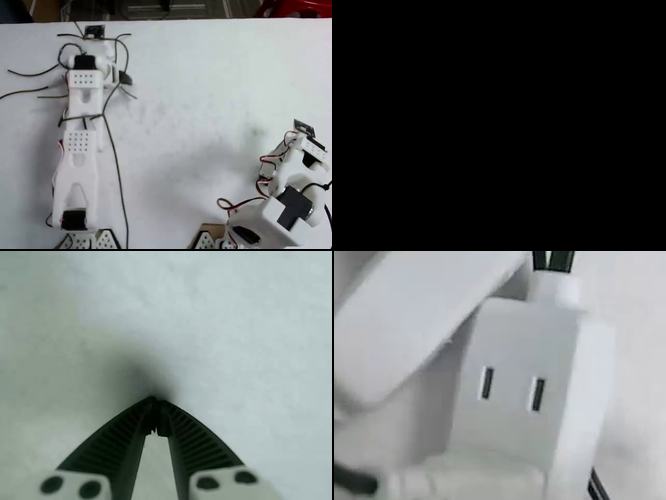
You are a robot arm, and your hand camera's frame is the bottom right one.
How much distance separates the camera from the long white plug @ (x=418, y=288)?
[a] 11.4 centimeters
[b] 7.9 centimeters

[a] 11.4 centimeters

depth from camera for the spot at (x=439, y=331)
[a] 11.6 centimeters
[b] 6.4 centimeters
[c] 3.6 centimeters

[a] 11.6 centimeters

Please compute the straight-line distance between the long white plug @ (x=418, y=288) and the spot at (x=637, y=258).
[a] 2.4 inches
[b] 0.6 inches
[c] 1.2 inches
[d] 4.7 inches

[a] 2.4 inches

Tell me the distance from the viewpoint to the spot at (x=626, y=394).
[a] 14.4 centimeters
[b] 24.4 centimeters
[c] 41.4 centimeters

[a] 14.4 centimeters

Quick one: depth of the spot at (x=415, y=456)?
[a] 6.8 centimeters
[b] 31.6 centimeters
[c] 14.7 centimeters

[c] 14.7 centimeters

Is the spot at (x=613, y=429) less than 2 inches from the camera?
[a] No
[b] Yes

[a] No

